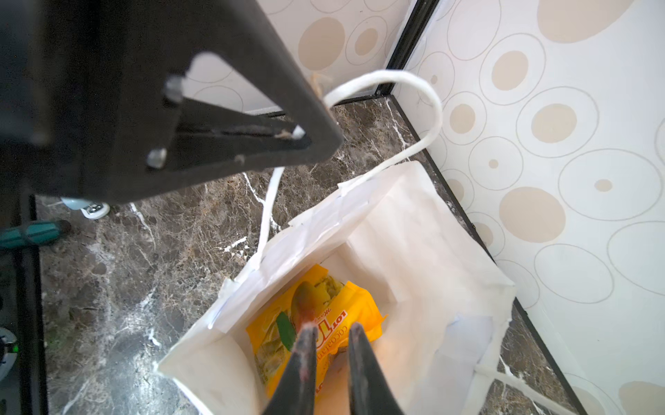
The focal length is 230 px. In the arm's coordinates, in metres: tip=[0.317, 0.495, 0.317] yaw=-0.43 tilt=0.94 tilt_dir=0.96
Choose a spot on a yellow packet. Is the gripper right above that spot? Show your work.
Yellow packet: pixel (342, 305)
Spot straight below the gripper: (289, 330)
Offset right in the image ~ 0.053 m
Offset up in the image ~ 0.023 m
Image right, in the arm's axes = (cos(yaw), sin(yaw)) = (cos(-0.43), sin(-0.43)) = (0.909, -0.417)
Image up, in the arm's axes = (-sin(yaw), cos(yaw)) = (0.417, 0.909)
Move = offset right * image right + offset up * image up = 0.053 * (0.909, -0.417) + 0.023 * (0.417, 0.909) = (0.058, -0.001) m
Target = tip + move = (0.317, 0.495) + (0.058, -0.001) = (0.375, 0.494) m
Distance to move = sqrt(0.058**2 + (-0.001)**2) = 0.058 m
Lined up (within 0.02 m)? 0.058 >= 0.02, so no
